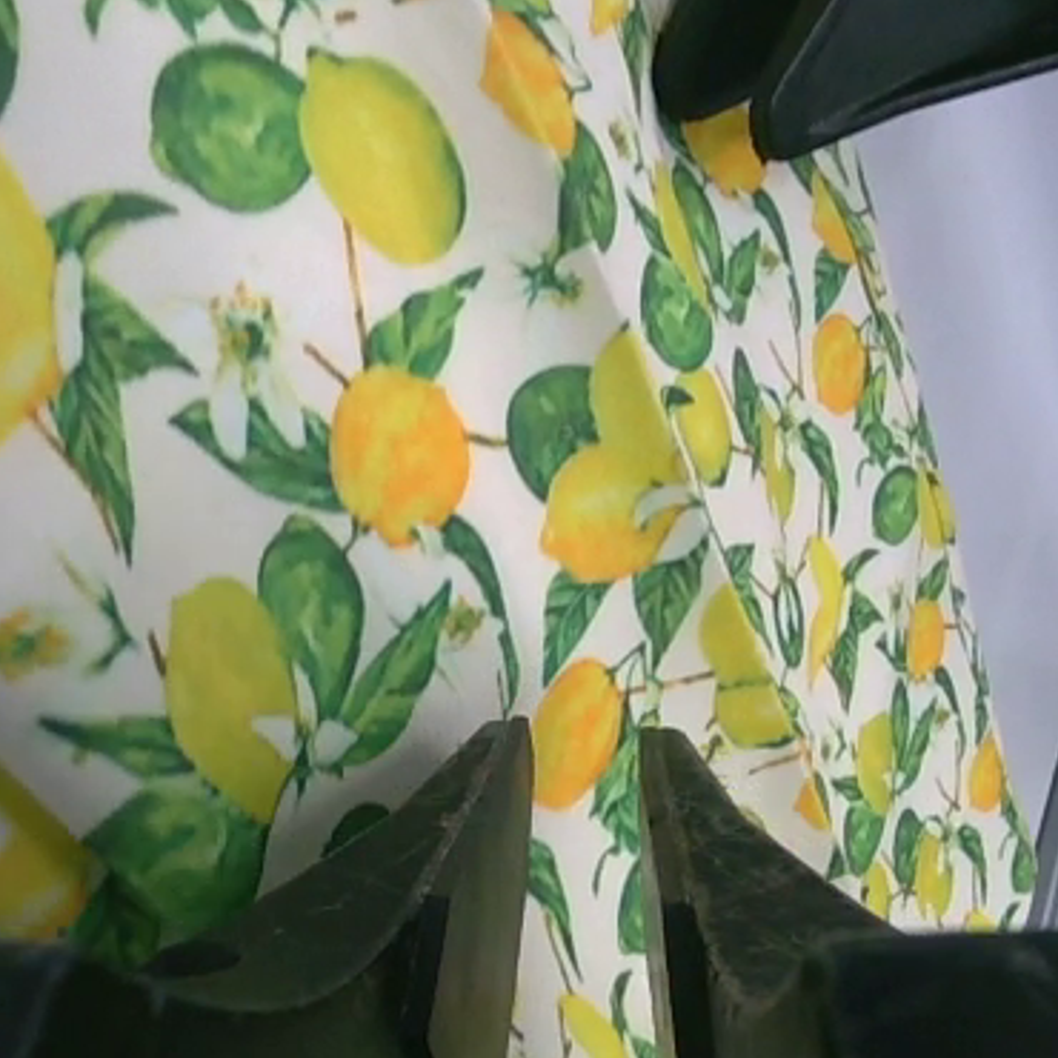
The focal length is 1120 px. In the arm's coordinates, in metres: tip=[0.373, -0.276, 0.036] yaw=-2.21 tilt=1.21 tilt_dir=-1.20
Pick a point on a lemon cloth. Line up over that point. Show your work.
Lemon cloth: pixel (253, 376)
Going straight down, the gripper lands at: (533, 741)
Offset right in the image ≈ -0.036 m
Offset up in the image ≈ 0.045 m
Image right, in the arm's axes = (cos(yaw), sin(yaw)) = (cos(-2.21), sin(-2.21)) = (-0.597, -0.803)
Image up, in the arm's axes = (-sin(yaw), cos(yaw)) = (0.803, -0.597)
Move = offset right × image right + offset up × image up = -0.036 × (-0.597, -0.803) + 0.045 × (0.803, -0.597) = (0.058, 0.002) m
New position = tip + move = (0.373, -0.276) + (0.058, 0.002) = (0.431, -0.274) m
Length of the move = √(0.058² + 0.002²) = 0.058 m
Already lined up (within 0.02 m)? 0.058 ≥ 0.02, so no
